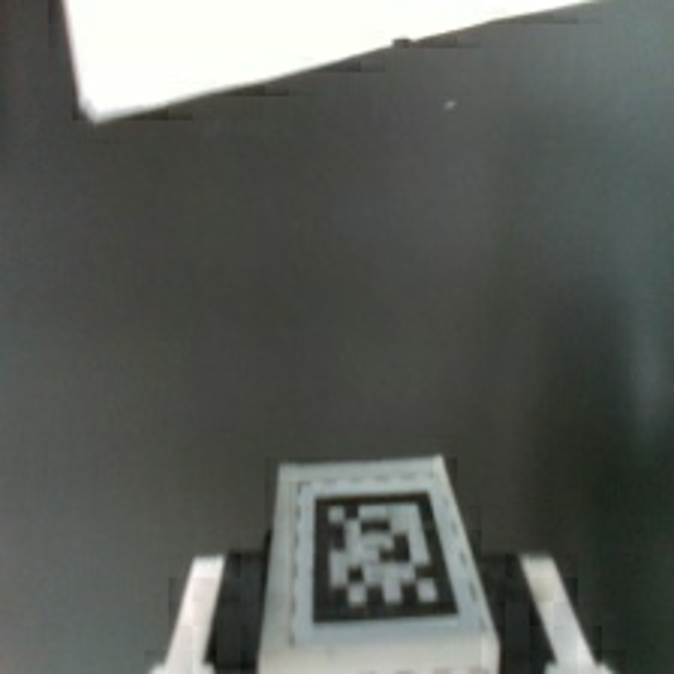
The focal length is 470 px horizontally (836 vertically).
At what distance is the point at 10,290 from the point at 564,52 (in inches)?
6.24

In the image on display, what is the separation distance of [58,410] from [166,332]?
3.2cm

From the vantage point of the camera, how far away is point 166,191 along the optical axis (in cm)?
12.9

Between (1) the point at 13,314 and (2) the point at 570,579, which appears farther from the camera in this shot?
(2) the point at 570,579

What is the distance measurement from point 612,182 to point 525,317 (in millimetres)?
35

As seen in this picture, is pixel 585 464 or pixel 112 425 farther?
pixel 585 464

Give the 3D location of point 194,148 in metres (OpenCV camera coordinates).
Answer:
(-0.040, -0.028, 0.129)

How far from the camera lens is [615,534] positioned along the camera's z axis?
16.4cm

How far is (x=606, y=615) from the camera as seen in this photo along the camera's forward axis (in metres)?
0.17

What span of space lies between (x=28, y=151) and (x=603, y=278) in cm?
16.6

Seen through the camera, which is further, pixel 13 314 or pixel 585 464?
pixel 585 464

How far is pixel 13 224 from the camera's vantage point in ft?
0.41

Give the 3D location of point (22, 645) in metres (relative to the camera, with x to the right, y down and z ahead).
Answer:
(-0.095, 0.052, 0.140)

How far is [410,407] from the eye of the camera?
0.483 ft

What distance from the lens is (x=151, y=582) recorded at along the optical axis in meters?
0.14

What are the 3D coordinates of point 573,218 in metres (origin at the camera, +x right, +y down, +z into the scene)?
(0.071, -0.020, 0.146)

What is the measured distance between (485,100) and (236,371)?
8.5 centimetres

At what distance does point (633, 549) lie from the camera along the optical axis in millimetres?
166

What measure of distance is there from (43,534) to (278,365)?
72 mm

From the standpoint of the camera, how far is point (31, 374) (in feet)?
0.43

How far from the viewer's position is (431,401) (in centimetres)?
14.8
